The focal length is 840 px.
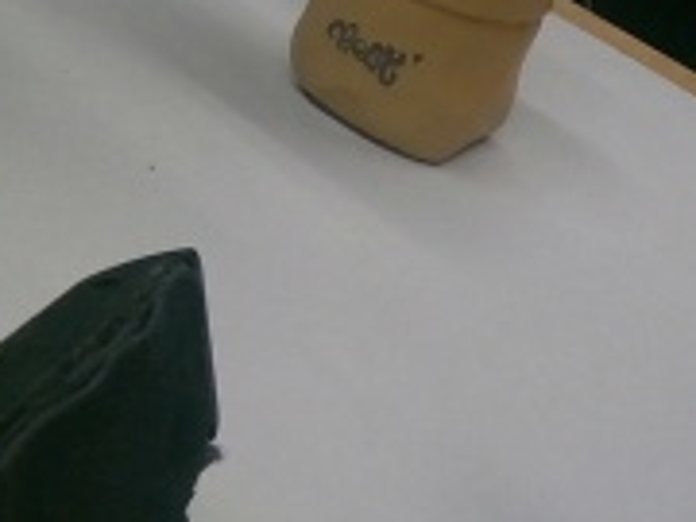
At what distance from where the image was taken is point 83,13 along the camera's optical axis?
33.4 centimetres

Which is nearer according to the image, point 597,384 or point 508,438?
point 508,438

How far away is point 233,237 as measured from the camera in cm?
24.6

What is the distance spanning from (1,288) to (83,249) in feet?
0.074

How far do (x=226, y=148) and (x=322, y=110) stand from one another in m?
0.050

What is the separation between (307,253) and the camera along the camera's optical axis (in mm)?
248

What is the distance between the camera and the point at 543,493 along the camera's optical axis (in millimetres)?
195

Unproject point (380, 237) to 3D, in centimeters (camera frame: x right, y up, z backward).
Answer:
(1.1, 0.7, -26.2)

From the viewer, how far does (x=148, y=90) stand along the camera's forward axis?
0.982 ft

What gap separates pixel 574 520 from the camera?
19.0 cm

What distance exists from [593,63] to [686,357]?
8.93 inches

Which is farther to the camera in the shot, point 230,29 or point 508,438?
point 230,29

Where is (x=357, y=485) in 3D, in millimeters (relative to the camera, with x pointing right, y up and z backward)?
(3, -49, -187)

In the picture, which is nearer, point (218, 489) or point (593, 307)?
point (218, 489)

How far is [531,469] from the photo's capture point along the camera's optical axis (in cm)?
20.0

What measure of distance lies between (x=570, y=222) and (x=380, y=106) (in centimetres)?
7.9

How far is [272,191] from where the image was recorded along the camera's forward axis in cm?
26.9

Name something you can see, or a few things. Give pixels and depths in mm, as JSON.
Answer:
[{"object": "small tan cup", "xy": [423, 29], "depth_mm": 275}]
